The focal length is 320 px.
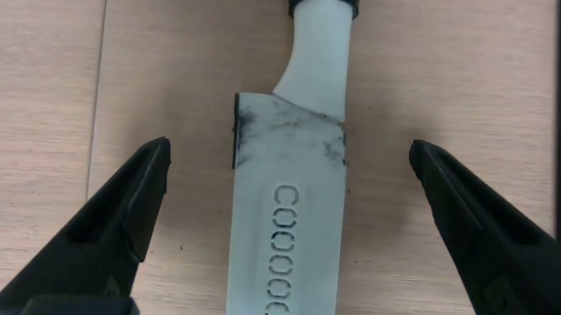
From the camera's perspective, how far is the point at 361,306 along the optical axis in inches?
5.95

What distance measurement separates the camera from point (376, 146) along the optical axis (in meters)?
0.15

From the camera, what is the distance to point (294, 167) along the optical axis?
0.12 metres

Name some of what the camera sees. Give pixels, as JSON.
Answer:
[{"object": "knife", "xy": [289, 224]}]

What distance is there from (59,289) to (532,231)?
111mm

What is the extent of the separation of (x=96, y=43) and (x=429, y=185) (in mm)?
153

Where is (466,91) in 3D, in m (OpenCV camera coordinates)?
(0.084, -0.030, 0.149)

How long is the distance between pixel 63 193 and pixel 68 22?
3.12 inches

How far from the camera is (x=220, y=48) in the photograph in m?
0.14

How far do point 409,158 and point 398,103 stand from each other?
2.6cm

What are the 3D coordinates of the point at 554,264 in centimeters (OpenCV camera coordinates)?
(6.2, 2.4, 7.5)

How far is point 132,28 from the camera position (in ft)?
0.47

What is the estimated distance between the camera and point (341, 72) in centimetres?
13.5

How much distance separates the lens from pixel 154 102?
146 mm

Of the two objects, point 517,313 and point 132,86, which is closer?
point 517,313

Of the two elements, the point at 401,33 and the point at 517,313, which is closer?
the point at 517,313

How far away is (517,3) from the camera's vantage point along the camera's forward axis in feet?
0.48
